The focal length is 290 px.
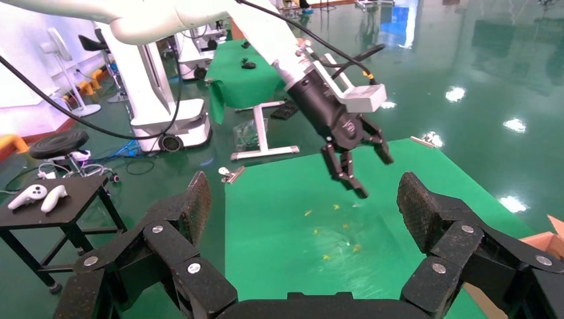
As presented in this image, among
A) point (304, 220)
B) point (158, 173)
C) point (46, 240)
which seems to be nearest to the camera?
point (304, 220)

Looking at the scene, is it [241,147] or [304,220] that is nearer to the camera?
[304,220]

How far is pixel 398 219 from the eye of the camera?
60.7 cm

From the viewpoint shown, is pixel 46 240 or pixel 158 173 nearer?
pixel 46 240

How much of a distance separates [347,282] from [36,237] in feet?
6.22

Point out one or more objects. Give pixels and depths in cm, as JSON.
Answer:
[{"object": "side table", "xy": [68, 211], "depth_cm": 114.2}]

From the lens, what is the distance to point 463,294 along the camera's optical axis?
464mm

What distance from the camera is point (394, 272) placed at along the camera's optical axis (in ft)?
1.66

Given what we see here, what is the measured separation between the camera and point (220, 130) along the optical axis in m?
2.56

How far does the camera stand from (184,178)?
2016 mm

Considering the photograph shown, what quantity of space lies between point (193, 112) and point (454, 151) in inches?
71.08

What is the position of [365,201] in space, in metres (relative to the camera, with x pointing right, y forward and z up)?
(0.184, 0.656, -0.088)

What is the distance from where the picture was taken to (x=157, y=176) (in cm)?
204.5

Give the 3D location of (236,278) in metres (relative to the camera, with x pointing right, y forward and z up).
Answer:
(-0.086, 0.523, -0.208)

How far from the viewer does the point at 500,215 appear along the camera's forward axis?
59.2 cm

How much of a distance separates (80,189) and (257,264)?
110.8 cm

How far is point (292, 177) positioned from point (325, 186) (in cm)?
9.0

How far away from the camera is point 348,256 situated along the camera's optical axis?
0.54 meters
